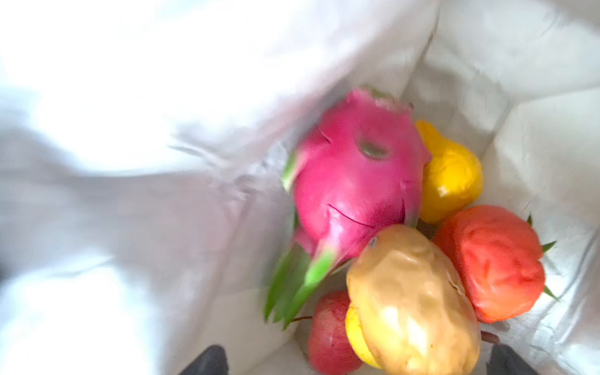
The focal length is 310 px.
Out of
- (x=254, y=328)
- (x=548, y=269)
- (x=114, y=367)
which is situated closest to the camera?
(x=114, y=367)

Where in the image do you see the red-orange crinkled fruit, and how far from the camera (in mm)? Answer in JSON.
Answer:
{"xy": [493, 261], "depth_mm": 163}

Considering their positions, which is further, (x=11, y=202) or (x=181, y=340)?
(x=181, y=340)

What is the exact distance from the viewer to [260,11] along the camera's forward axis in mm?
56

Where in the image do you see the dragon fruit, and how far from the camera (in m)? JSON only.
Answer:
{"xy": [355, 174], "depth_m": 0.170}

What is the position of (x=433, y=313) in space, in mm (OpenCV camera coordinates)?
(65, 58, 141)

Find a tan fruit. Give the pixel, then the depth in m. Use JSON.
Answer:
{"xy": [411, 307], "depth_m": 0.144}

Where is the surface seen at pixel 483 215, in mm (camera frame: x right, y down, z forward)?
(118, 17, 179)

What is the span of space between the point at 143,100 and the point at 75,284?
6.5 centimetres

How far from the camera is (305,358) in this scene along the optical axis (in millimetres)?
269

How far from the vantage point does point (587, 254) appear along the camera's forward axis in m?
0.166

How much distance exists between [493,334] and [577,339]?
0.169ft

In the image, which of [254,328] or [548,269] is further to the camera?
[254,328]

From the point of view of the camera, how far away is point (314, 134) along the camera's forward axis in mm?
194

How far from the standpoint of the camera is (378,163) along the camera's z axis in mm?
171

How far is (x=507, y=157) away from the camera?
231 millimetres

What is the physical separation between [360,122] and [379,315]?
0.100m

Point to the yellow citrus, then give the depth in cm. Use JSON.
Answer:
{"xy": [450, 174], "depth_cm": 20.3}

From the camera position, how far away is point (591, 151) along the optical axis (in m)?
0.173

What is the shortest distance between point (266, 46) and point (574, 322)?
0.229 metres

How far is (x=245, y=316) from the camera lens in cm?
24.8
